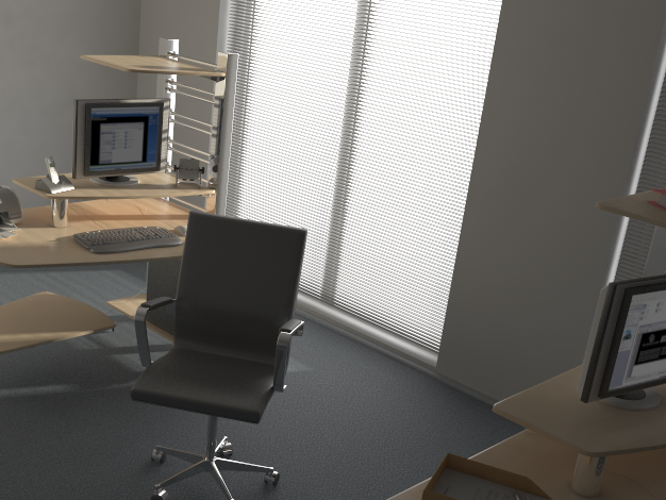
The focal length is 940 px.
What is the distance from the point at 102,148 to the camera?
455 centimetres

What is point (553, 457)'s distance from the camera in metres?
2.87

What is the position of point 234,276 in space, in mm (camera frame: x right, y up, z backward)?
(-394, -105, -3767)

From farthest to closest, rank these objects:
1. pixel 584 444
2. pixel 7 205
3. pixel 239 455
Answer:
pixel 7 205 > pixel 239 455 > pixel 584 444

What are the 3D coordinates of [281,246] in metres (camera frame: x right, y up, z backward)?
(-0.21, 0.01, -3.76)

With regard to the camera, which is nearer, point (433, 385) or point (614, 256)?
point (614, 256)

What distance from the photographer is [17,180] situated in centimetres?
453

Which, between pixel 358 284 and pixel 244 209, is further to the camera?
pixel 244 209

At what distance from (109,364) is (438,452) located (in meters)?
1.73

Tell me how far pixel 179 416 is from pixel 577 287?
196 centimetres

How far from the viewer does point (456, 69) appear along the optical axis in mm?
4979

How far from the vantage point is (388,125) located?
533cm

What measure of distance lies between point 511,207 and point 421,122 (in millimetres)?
814

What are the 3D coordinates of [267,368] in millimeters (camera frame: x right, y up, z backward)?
(-264, -479, -3779)

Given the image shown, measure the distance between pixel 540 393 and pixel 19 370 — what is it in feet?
8.95

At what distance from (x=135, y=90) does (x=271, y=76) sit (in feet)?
4.23

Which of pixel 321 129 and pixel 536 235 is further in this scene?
pixel 321 129

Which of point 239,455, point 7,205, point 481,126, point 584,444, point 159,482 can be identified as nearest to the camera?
point 584,444

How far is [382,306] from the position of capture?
212 inches

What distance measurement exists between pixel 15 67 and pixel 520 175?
10.5ft

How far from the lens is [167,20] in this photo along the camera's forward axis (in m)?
6.23

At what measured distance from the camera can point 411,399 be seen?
189 inches

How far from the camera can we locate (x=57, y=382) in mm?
4490
